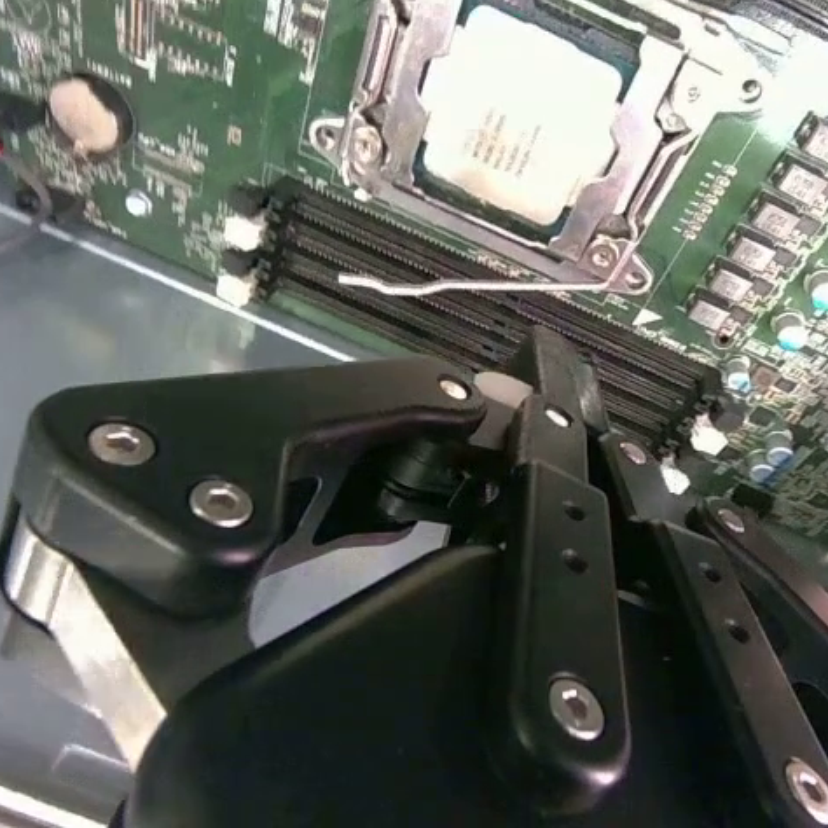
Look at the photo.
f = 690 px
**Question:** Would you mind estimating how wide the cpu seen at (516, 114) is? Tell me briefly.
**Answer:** Looks like 0.046m.

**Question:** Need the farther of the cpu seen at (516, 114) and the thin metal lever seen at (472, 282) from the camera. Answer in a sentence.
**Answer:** The farther one is the thin metal lever.

